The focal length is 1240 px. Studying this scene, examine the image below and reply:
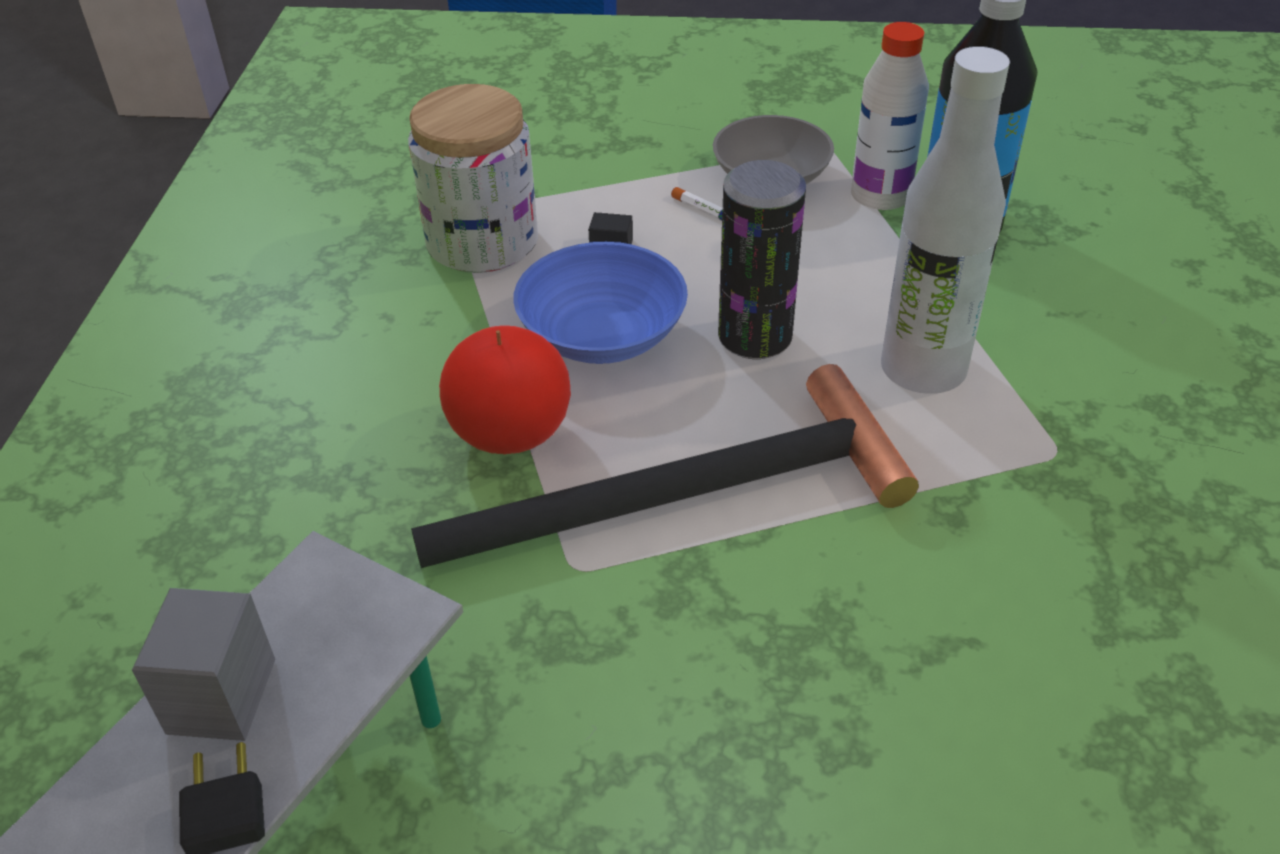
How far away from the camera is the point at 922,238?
76.8cm

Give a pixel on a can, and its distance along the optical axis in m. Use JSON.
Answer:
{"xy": [760, 257], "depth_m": 0.808}

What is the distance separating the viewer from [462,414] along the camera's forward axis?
0.769 meters

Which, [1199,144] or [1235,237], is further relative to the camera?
[1199,144]

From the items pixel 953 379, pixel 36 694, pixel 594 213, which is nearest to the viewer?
pixel 36 694

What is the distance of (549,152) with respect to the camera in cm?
107.3

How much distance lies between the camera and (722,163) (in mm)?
1003

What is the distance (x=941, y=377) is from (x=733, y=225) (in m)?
0.176

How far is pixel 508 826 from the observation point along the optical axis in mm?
626

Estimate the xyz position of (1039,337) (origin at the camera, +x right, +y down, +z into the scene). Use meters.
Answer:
(0.285, -0.064, 0.888)

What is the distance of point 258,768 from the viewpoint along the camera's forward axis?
1.860 feet

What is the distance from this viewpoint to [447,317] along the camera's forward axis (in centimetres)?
91.5

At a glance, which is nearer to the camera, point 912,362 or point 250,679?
point 250,679

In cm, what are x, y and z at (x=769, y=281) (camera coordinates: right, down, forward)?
(8.6, -9.6, 82.2)

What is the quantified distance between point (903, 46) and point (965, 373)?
25.3 cm

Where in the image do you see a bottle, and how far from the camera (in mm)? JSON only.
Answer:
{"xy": [949, 235], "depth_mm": 756}

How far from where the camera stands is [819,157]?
1032mm

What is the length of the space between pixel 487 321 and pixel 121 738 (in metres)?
0.420

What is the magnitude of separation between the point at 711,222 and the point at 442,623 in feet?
1.574
